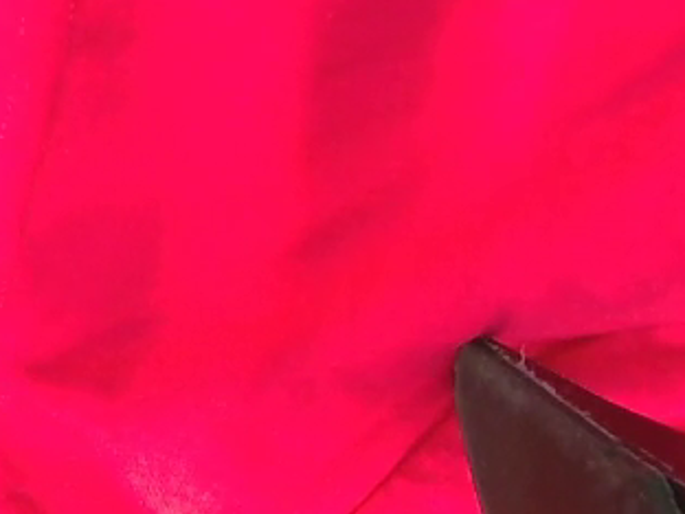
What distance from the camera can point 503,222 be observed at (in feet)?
0.452

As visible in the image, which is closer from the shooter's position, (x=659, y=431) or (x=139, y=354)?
(x=659, y=431)

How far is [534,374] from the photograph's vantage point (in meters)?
0.131

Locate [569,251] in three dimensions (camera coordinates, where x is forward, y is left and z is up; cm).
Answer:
(13.8, -3.4, 0.1)

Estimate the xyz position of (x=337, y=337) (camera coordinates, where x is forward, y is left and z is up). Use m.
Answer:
(0.142, 0.001, -0.013)

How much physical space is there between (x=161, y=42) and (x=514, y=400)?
0.075 meters

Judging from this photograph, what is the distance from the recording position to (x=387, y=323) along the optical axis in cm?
14.1

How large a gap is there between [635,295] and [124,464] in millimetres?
87

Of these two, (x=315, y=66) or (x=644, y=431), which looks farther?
(x=315, y=66)

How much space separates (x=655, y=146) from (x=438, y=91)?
0.033m

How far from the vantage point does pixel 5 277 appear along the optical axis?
0.134 m

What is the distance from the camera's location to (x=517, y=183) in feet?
0.448

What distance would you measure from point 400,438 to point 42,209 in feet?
0.235

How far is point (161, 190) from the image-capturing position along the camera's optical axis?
0.135 metres

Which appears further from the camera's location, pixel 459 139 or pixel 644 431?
pixel 459 139

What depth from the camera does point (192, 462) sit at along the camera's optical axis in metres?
0.144

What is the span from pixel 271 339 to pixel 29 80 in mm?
56

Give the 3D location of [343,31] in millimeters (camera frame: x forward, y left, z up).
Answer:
(130, 0, 34)

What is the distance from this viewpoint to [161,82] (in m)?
0.131

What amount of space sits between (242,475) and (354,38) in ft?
0.243

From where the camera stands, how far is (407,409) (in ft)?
0.489
